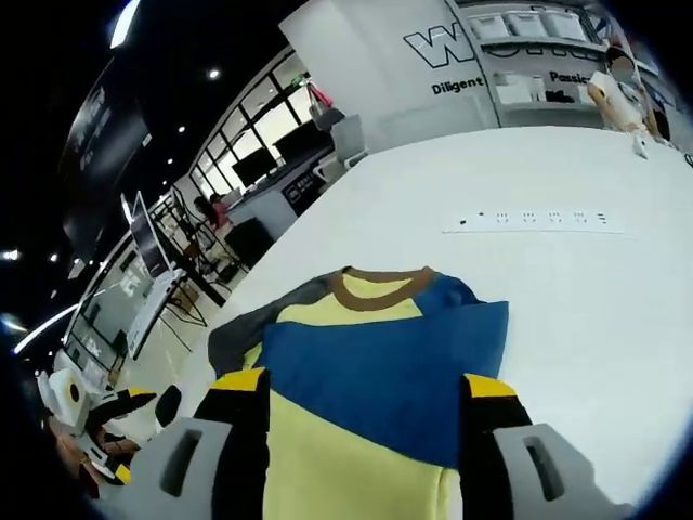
depth from camera for the surface at x=485, y=121
In centimeters, please. Return JSON.
Answer:
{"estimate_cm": 66.4}
Estimate the camera's range to the surface at x=284, y=238. In centimeters, please. Return JSON.
Answer:
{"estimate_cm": 59.0}
Now find how far the surface at x=439, y=255 is from the surface at x=448, y=238. In centimeters, please. Return JSON.
Answer:
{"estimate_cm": 3.5}
Please report the distance between the lens and the surface at x=361, y=328. In centimeters, please. Return JSON.
Answer:
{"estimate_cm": 24.4}
What depth does the camera see the surface at x=377, y=272 at, in centimeters? Return JSON.
Answer:
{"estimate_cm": 30.8}
From the camera's point of view, is the surface at x=550, y=202 more than 44 cm away? Return JSON.
Answer:
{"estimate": false}
How far off is the surface at x=448, y=238 from whoever took this picture, in centimeters? Return JSON.
Answer:
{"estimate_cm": 29.8}
In the actual world, the surface at x=361, y=328 is how far from the surface at x=284, y=238, in centimeters? Return JSON.
Answer:
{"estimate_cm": 42.9}
